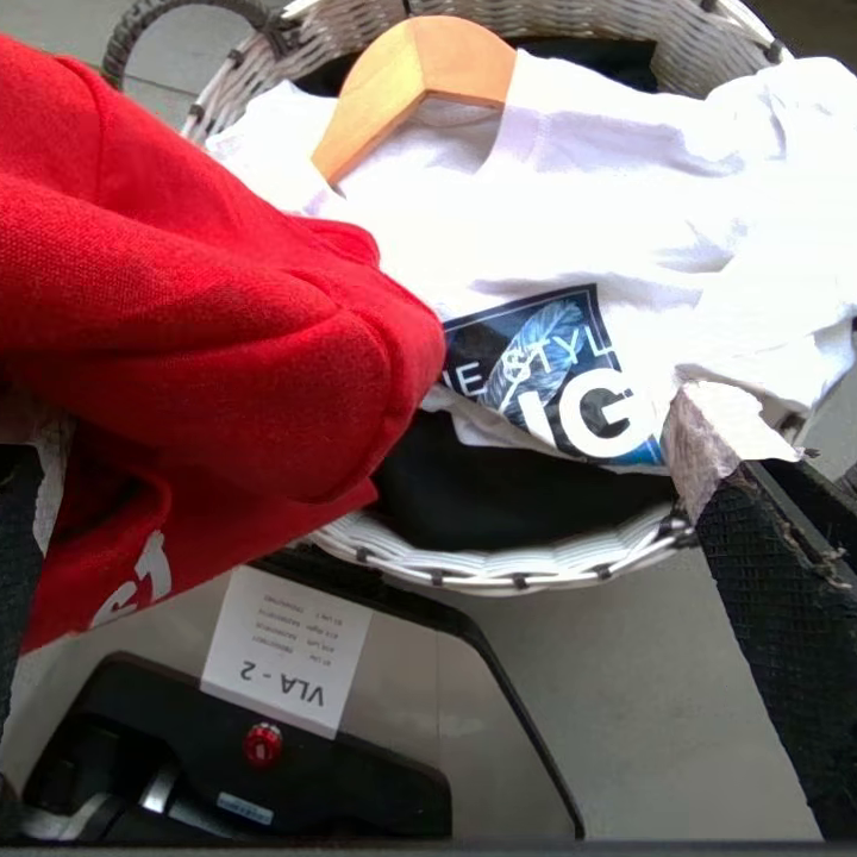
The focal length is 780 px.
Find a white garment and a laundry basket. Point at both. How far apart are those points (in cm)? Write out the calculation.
White garment: pixel (644, 242), depth ≈ 39.5 cm
Laundry basket: pixel (713, 37), depth ≈ 41.1 cm
Offset in the image plane ≈ 12.2 cm
Depth offset = 41.1 − 39.5 = 1.6 cm
Distance = √(offset in the image plane² + depth offset²) = √(12.2² + 1.6²) = 12.3 cm
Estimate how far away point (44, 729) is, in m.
0.584
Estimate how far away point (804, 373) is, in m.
0.361
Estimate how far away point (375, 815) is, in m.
0.538
